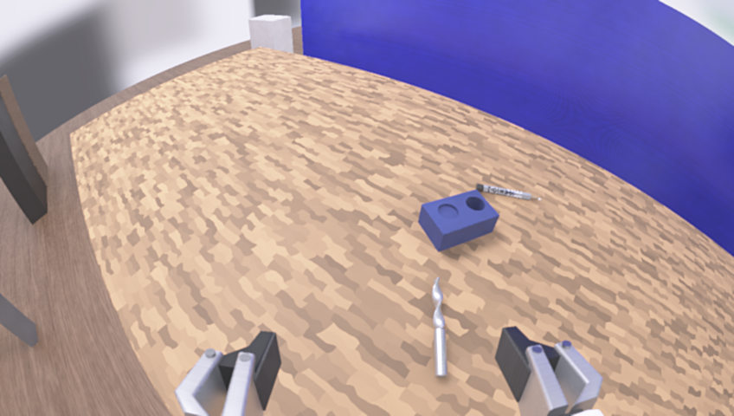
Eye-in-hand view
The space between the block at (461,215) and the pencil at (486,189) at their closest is 3.0 centimetres.
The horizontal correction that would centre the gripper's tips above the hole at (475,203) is 22.1 centimetres.
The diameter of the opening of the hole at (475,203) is 2.3 centimetres.
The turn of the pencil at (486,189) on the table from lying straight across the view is 12 deg.
